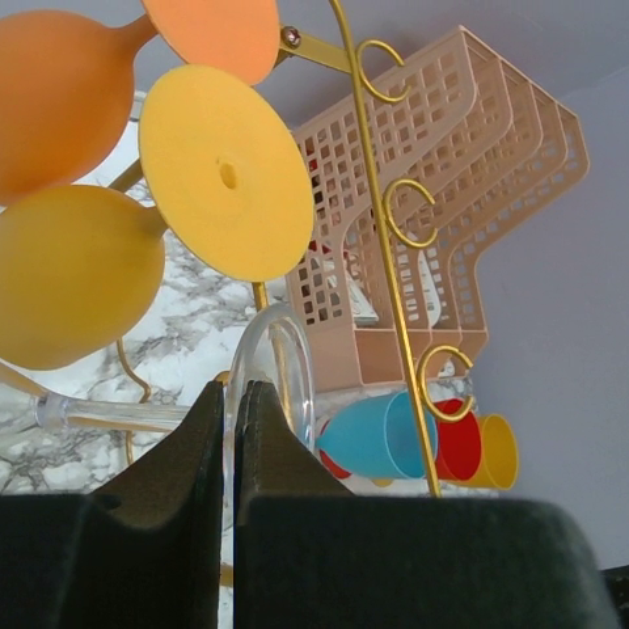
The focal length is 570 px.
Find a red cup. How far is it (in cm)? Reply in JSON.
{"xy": [457, 433], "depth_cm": 61.1}
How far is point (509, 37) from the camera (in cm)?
64.9
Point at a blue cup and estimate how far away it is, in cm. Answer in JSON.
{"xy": [368, 442], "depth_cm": 51.4}
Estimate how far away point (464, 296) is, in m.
0.869
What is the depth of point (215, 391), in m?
0.131
